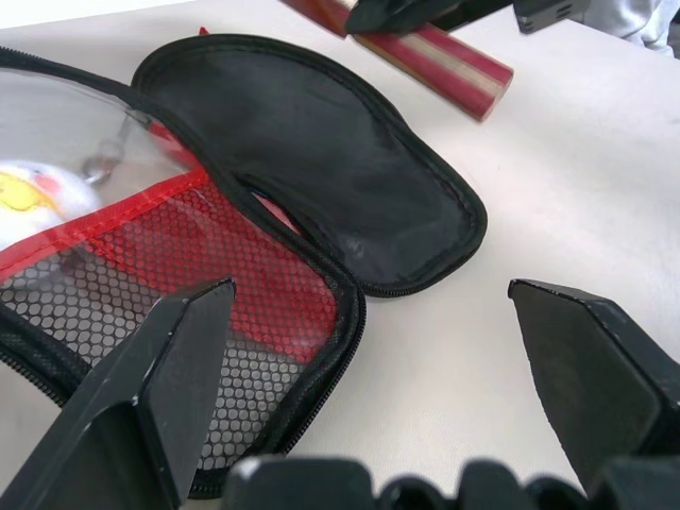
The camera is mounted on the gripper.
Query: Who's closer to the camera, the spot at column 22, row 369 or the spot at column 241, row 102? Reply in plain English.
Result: The nearer one is the spot at column 22, row 369.
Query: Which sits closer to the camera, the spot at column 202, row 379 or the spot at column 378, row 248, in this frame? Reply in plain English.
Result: It's the spot at column 202, row 379.
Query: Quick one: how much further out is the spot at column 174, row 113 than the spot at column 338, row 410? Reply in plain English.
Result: That's about 4 inches.
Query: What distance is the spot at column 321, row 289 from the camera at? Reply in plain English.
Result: About 8 inches.
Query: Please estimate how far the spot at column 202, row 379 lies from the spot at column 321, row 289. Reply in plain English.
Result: Roughly 5 inches.
